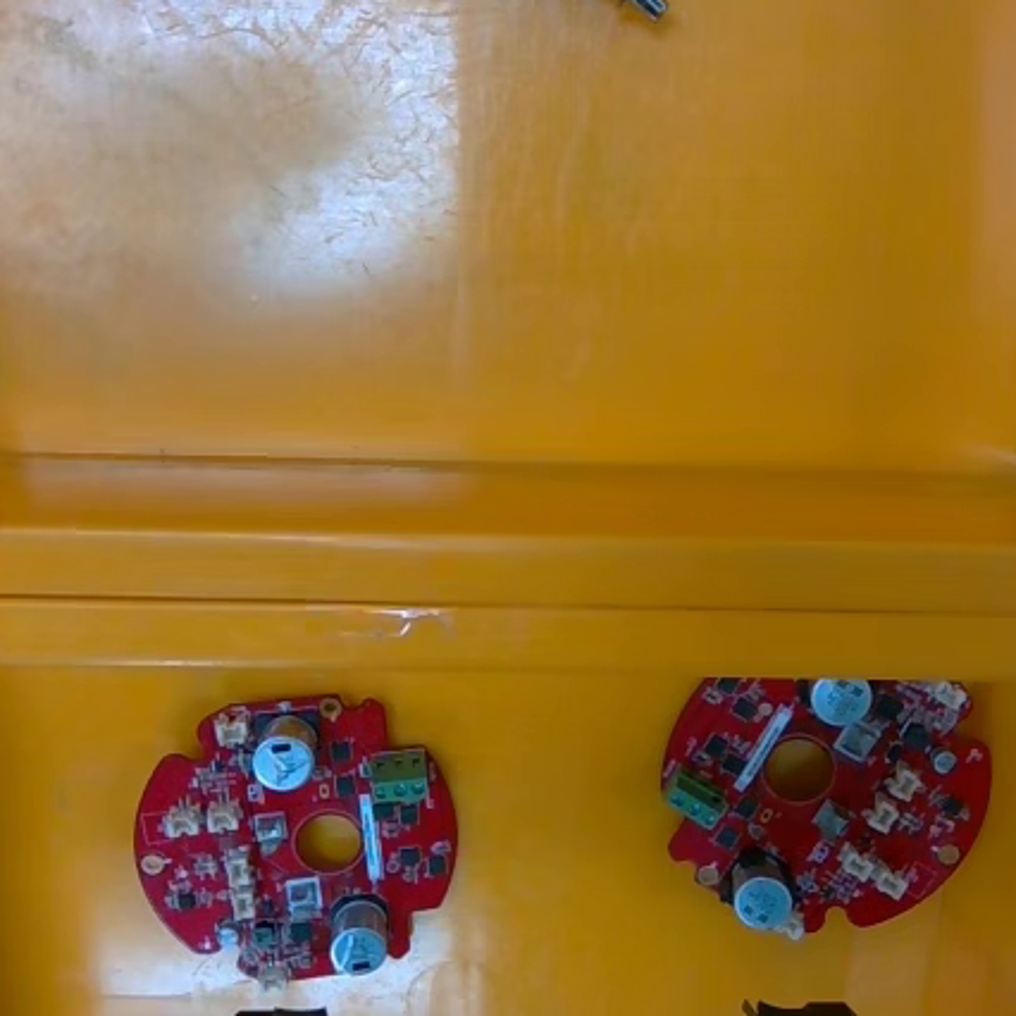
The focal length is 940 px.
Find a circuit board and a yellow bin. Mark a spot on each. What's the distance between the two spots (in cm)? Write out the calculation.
Circuit board: at (893, 795), depth: about 26.2 cm
Yellow bin: at (440, 323), depth: about 24.0 cm
Offset across the image: about 17.7 cm
Depth offset = 26.2 - 24.0 = 2.2 cm
Straight-line distance = sqrt(offset across the image^2 + depth offset^2) = sqrt(17.7^2 + 2.2^2) = 17.8 cm
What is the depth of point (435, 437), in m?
0.248
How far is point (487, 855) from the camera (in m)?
0.283
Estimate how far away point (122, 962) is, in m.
0.292
